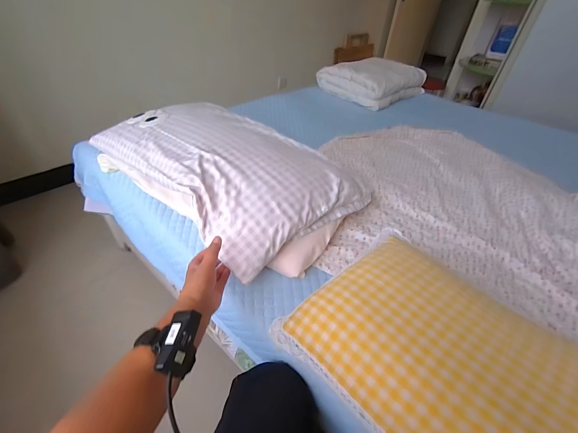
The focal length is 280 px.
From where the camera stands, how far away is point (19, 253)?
1122 mm

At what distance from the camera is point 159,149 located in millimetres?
621

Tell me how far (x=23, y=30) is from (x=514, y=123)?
2.616 meters

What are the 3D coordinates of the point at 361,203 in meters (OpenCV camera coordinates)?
(0.186, -0.034, 0.705)

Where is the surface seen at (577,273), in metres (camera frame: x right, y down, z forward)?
(0.678, 0.133, 0.647)

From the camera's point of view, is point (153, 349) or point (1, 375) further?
point (1, 375)

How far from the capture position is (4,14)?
1.329 meters

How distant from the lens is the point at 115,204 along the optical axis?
78.0 cm

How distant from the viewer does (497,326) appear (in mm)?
453

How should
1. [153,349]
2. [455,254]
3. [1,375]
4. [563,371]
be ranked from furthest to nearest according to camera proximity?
[1,375] → [455,254] → [563,371] → [153,349]

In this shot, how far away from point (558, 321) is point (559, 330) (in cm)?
1.9

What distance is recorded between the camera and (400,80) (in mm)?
1509

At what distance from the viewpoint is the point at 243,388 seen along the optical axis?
42.5cm

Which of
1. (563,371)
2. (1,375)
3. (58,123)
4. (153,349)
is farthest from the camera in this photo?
(58,123)

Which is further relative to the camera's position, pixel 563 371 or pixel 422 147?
pixel 422 147

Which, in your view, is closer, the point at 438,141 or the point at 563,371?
the point at 563,371

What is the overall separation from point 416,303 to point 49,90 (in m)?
2.175

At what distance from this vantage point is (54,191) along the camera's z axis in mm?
1397

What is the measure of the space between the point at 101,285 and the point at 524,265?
4.586 feet

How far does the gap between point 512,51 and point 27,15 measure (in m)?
2.998

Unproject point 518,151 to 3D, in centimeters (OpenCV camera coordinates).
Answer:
(120.1, -34.0, 144.3)

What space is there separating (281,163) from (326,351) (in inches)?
15.11

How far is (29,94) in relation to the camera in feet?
5.011
